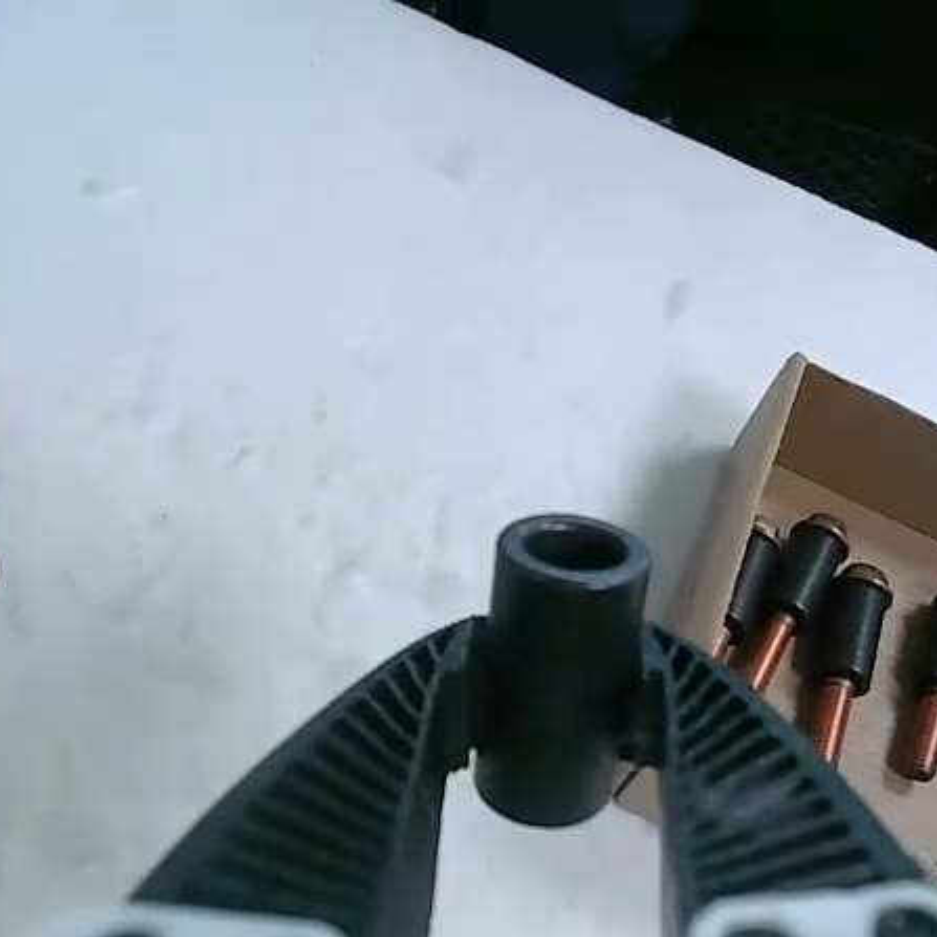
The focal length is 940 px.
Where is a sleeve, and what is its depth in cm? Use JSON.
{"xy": [569, 665], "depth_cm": 12.1}
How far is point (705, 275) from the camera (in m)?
0.403
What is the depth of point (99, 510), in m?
0.268
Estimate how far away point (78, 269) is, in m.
0.316
